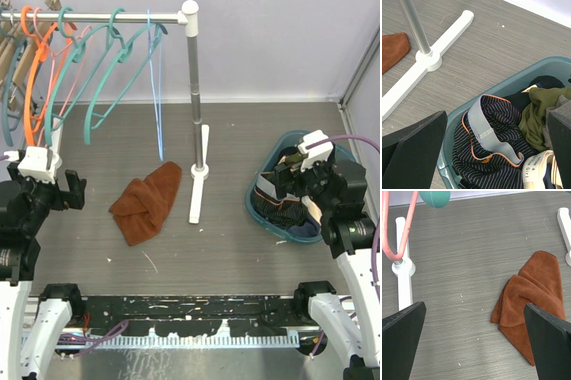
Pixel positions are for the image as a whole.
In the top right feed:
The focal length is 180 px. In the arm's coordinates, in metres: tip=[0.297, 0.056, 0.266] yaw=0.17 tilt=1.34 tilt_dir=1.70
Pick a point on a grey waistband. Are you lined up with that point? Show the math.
Grey waistband: pixel (488, 137)
Spot straight below the gripper: (482, 146)
Error right in the picture: about 0.007 m
Error up in the picture: about 0.012 m
Picture right, in the arm's axes = (cos(yaw), sin(yaw)) = (cos(0.17), sin(0.17)) = (0.986, 0.169)
Picture up, in the arm's axes = (-sin(yaw), cos(yaw)) = (-0.169, 0.986)
Move = error right * picture right + error up * picture up = 0.007 * (0.986, 0.169) + 0.012 * (-0.169, 0.986) = (0.005, 0.013) m
Target = tip + move = (0.297, 0.056) + (0.005, 0.013) = (0.302, 0.069) m
Distance to move = sqrt(0.005^2 + 0.013^2) = 0.014 m
Lined up (within 0.02 m)? 0.014 < 0.02, so yes
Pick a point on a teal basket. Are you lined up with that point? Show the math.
Teal basket: pixel (556, 63)
Spot straight below the gripper: (482, 146)
Error right in the picture: about 0.164 m
Error up in the picture: about 0.190 m
Picture right, in the arm's axes = (cos(yaw), sin(yaw)) = (cos(0.17), sin(0.17)) = (0.986, 0.169)
Picture up, in the arm's axes = (-sin(yaw), cos(yaw)) = (-0.169, 0.986)
Move = error right * picture right + error up * picture up = 0.164 * (0.986, 0.169) + 0.190 * (-0.169, 0.986) = (0.130, 0.215) m
Target = tip + move = (0.297, 0.056) + (0.130, 0.215) = (0.427, 0.271) m
Distance to move = sqrt(0.130^2 + 0.215^2) = 0.251 m
Lined up (within 0.02 m)? 0.251 >= 0.02, so no
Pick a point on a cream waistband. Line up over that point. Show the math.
Cream waistband: pixel (534, 168)
Spot straight below the gripper: (482, 146)
Error right in the picture: about 0.081 m
Error up in the picture: about -0.034 m
Picture right, in the arm's axes = (cos(yaw), sin(yaw)) = (cos(0.17), sin(0.17)) = (0.986, 0.169)
Picture up, in the arm's axes = (-sin(yaw), cos(yaw)) = (-0.169, 0.986)
Move = error right * picture right + error up * picture up = 0.081 * (0.986, 0.169) + (-0.034) * (-0.169, 0.986) = (0.086, -0.020) m
Target = tip + move = (0.297, 0.056) + (0.086, -0.020) = (0.383, 0.036) m
Distance to move = sqrt(0.086^2 + (-0.020)^2) = 0.088 m
Lined up before the move (within 0.02 m)? 0.088 >= 0.02, so no
